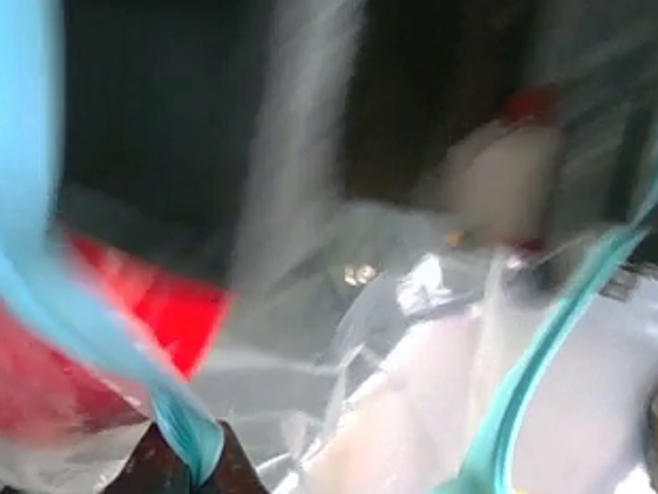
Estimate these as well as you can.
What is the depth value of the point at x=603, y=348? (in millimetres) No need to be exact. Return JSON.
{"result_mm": 680}
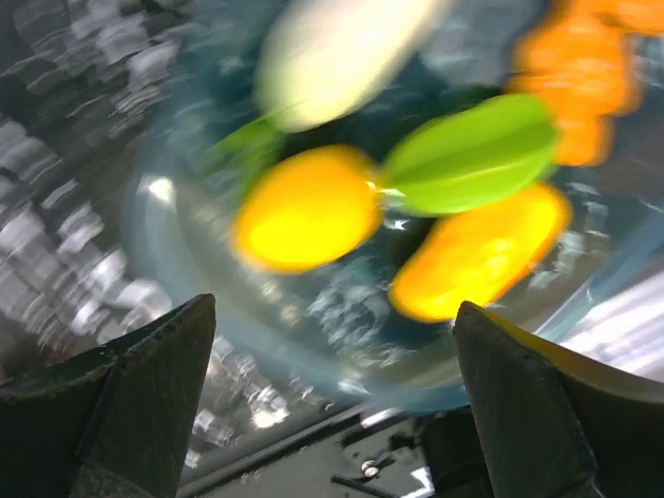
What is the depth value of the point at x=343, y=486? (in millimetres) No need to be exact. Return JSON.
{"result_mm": 416}
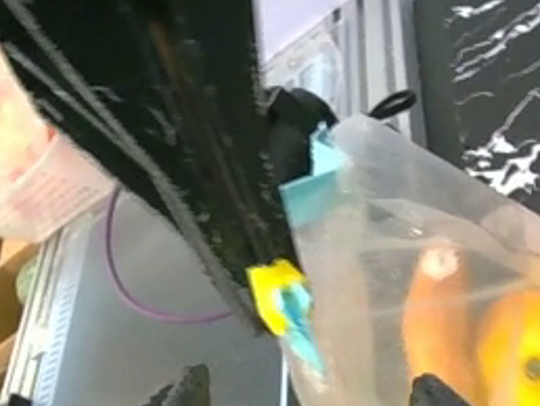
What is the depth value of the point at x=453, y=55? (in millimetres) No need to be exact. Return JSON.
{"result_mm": 659}
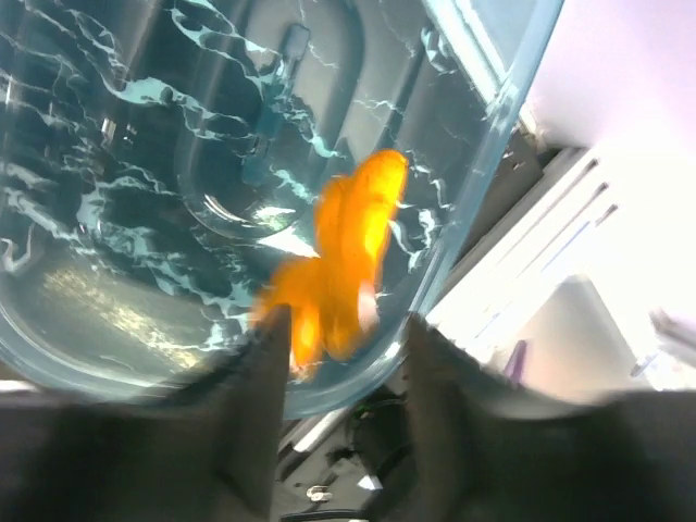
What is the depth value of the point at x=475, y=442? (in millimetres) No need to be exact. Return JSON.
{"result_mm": 67}
